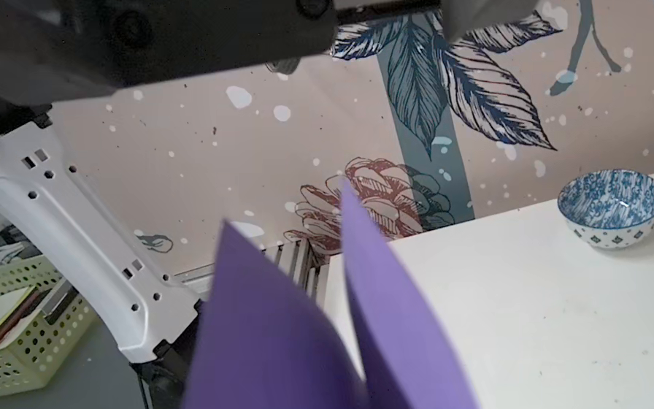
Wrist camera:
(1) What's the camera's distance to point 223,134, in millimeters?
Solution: Roughly 748 mm
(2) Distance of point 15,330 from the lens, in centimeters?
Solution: Roughly 81.4 cm
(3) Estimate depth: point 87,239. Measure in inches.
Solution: Roughly 16.8 in
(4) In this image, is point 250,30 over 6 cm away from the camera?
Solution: Yes
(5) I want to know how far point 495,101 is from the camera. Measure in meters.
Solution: Roughly 0.682 m
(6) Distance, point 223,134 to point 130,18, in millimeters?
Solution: Roughly 639 mm
